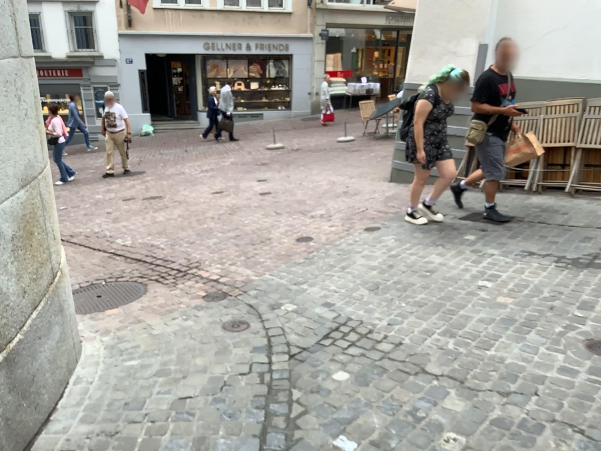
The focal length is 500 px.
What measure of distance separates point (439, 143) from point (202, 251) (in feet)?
8.10

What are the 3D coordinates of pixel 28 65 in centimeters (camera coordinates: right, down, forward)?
(-111, -66, 209)

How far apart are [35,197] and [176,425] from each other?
115 cm

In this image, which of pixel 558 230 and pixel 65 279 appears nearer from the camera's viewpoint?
pixel 65 279

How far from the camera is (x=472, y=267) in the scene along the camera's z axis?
3781 millimetres

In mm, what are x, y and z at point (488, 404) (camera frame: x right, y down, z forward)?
(854, 789, 2234)

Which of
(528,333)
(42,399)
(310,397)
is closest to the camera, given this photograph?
(42,399)

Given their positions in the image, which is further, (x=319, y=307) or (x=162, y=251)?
(x=162, y=251)

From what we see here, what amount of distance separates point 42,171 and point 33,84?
368 millimetres

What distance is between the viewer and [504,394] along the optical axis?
2.29 m

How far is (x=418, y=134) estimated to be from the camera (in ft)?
15.4

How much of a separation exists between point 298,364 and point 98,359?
1.11 metres

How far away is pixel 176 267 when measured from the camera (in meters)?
4.56

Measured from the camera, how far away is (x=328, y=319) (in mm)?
3221

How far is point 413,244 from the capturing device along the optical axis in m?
4.46

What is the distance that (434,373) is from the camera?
2500 mm

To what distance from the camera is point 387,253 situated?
4305 millimetres

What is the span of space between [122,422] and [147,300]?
5.70ft

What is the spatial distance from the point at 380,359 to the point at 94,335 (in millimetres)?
1798

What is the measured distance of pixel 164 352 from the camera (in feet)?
9.47

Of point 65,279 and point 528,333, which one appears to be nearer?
point 65,279

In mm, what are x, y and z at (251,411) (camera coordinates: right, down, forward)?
(-201, 840, 2289)

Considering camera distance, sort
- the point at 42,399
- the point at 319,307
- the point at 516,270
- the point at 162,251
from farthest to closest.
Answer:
the point at 162,251, the point at 516,270, the point at 319,307, the point at 42,399
